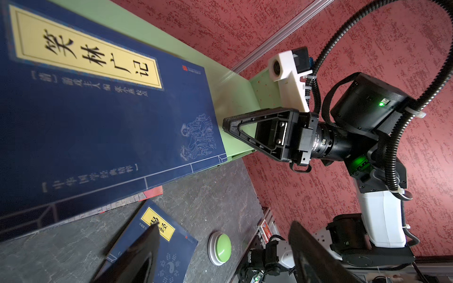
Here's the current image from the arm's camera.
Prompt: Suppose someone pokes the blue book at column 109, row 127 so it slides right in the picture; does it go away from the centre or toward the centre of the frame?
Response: toward the centre

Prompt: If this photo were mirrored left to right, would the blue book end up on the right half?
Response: yes

